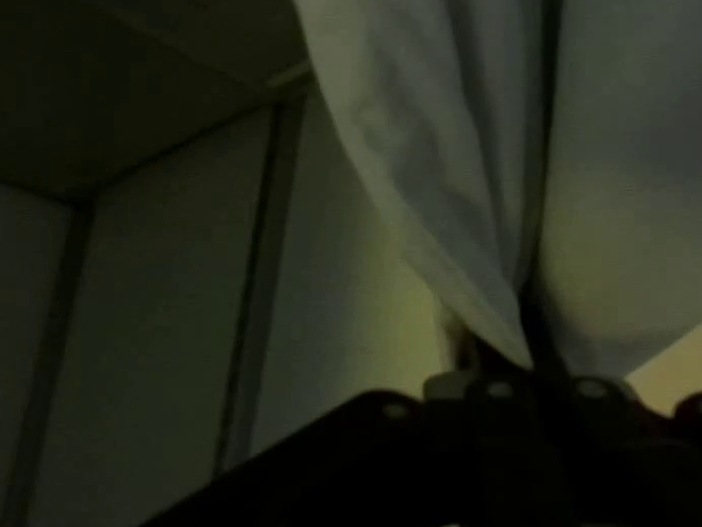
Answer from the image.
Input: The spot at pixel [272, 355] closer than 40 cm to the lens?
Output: No
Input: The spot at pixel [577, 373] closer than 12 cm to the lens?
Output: No
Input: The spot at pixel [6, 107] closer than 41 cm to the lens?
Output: No
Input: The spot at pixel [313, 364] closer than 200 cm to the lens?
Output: Yes
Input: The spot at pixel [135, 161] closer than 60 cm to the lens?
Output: No
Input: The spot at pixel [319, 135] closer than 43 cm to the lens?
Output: No
